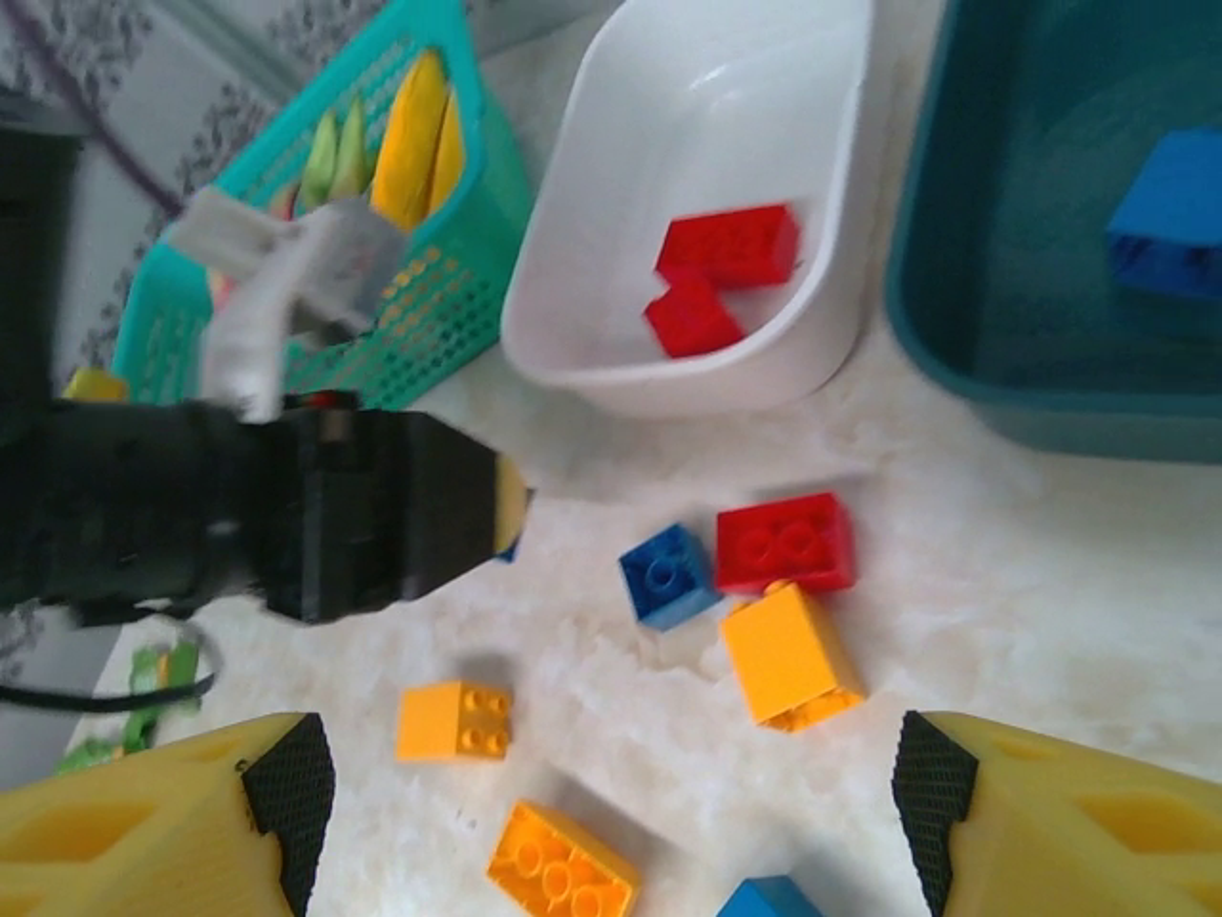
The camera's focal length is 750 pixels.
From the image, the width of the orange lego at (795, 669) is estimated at 39 millimeters.
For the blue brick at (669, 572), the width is 34 millimeters.
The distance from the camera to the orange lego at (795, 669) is 247 millimeters.
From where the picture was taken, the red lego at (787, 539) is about 280 millimeters away.
